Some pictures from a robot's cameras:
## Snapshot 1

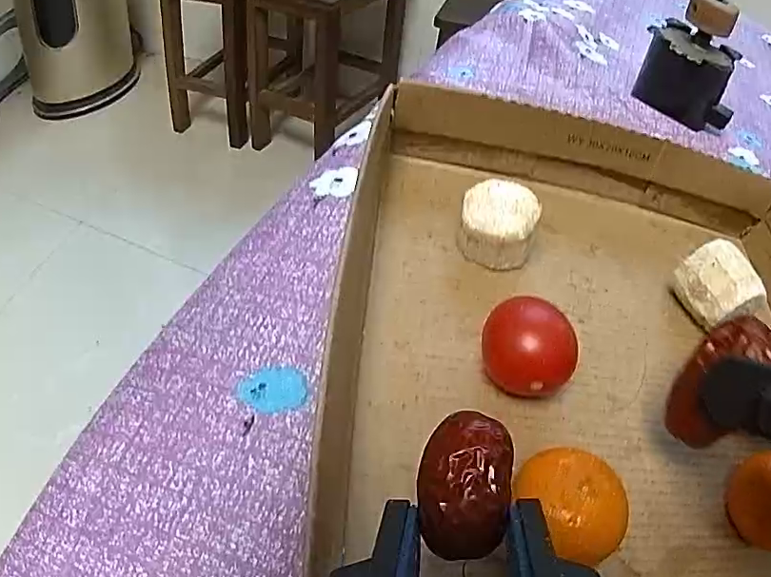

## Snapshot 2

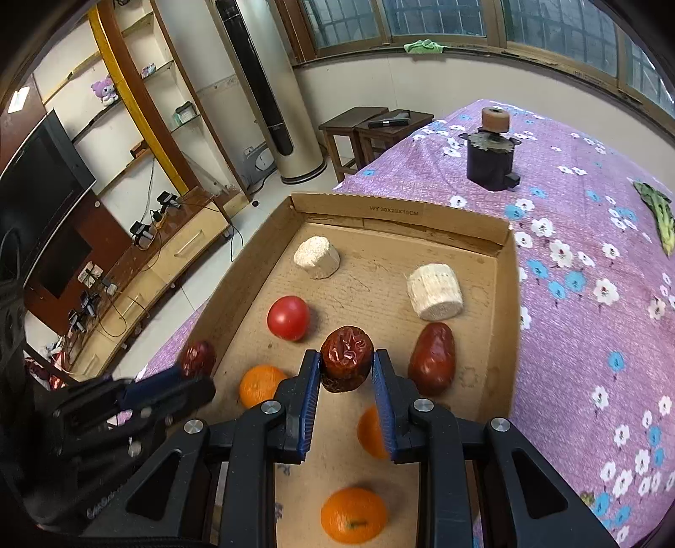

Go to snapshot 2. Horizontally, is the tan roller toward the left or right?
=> Right
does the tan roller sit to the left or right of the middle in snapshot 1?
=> Right
